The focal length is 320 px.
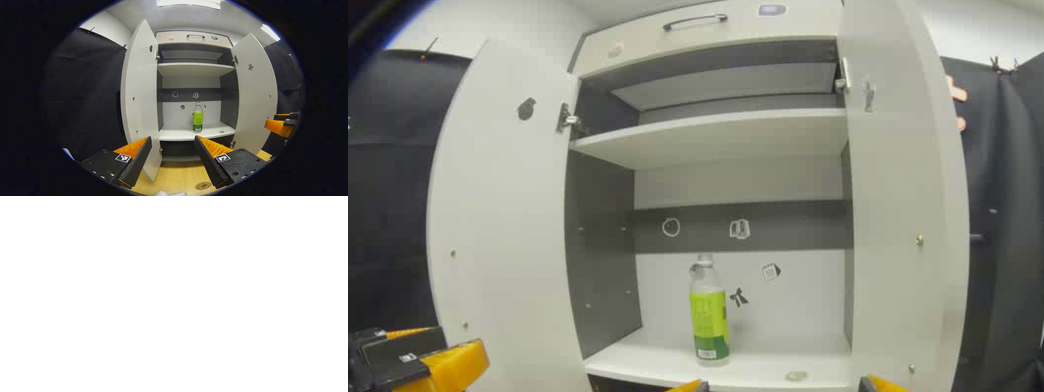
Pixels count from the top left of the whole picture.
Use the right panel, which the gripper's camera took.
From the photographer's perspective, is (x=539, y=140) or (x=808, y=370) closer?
(x=808, y=370)

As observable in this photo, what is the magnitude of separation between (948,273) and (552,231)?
227 millimetres

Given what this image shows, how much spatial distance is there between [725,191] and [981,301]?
14.45 inches

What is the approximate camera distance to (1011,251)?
0.250 meters

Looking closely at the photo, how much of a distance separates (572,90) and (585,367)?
0.803 ft

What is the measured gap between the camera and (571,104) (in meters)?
0.238

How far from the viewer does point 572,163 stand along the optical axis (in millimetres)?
242

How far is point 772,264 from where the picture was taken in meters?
0.262

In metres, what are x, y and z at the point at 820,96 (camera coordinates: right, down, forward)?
(0.115, -0.119, 0.285)

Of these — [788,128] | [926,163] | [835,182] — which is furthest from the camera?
[835,182]

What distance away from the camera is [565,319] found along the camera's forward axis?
0.657 ft

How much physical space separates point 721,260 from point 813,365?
13.7cm

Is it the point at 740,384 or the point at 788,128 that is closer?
the point at 740,384

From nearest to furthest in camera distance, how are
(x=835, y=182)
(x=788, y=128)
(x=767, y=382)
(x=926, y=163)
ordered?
(x=926, y=163), (x=767, y=382), (x=788, y=128), (x=835, y=182)

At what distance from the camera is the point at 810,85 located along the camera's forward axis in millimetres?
272

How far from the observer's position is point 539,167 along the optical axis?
0.204 m

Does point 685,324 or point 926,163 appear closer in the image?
point 926,163

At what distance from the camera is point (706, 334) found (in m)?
0.193

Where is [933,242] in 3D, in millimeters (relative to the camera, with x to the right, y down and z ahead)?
(53, 10, 56)

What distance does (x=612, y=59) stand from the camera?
23.2 cm

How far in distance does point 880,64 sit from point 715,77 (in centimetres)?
19.6

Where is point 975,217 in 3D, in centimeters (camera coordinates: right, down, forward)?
(34.9, 0.8, 28.5)

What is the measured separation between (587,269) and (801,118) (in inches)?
7.96
